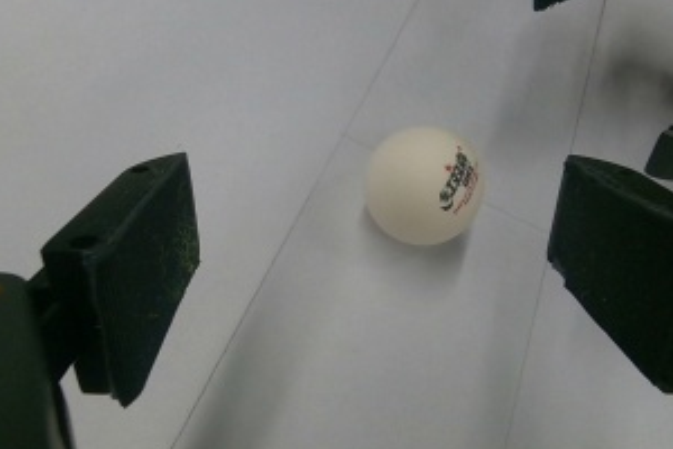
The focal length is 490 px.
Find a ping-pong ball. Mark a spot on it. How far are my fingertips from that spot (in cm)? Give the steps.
Where the fingertips would meet: at (364, 205), depth ≈ 10.8 cm
Ping-pong ball: at (425, 176), depth ≈ 14.8 cm
Ahead = object depth - fingertip depth = 14.8 - 10.8 = 4.0 cm
Right of the fingertips ≈ 2.0 cm
Down from the fingertips ≈ -1.1 cm
Total distance = √(ahead² + right² + down²) = √(4.0² + 2.0² + (-1.1)²) = 4.6 cm
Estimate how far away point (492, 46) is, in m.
0.24
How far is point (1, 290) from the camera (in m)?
0.07
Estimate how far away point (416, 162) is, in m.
0.15
